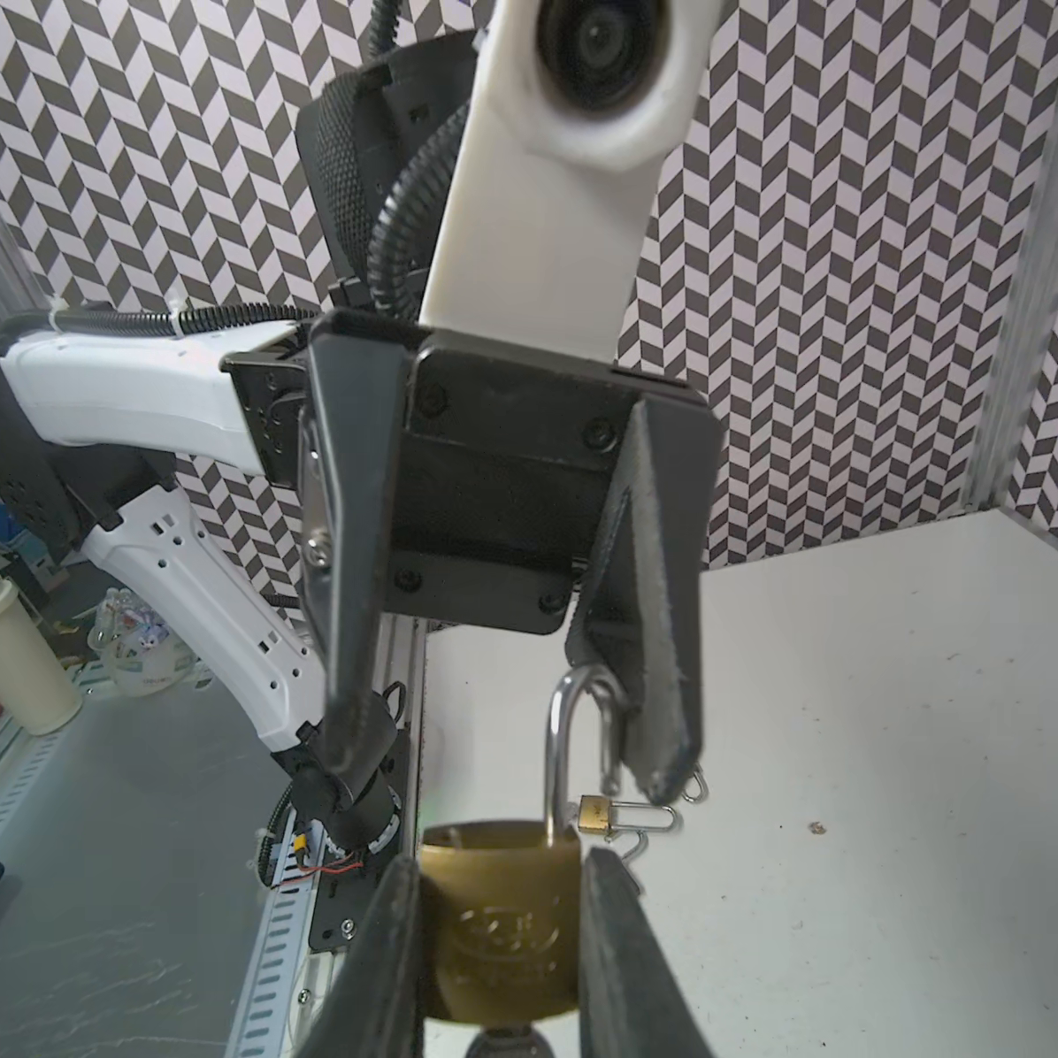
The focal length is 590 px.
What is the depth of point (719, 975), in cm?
40.0
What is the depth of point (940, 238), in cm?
60.4
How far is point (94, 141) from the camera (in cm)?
50.9
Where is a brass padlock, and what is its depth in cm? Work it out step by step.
Position in the image: (503, 871)
Edges: (436, 826), (579, 852)
Span in the image = sqrt((579 - 436)^2 + (852 - 826)^2) = 145 px
Real span ≈ 2.2 cm
Distance = focal length * real span / span in the image = 590 * 2.2 / 145 = 9.0 cm
